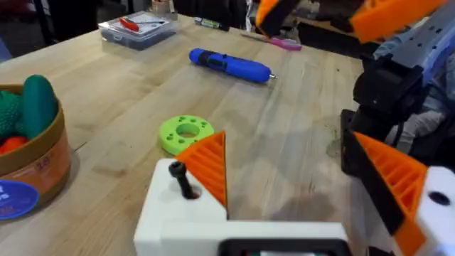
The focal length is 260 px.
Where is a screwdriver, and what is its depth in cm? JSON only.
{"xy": [231, 65], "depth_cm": 60.8}
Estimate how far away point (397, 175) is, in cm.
12.4
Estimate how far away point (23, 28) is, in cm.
261.3
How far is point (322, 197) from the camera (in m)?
0.369
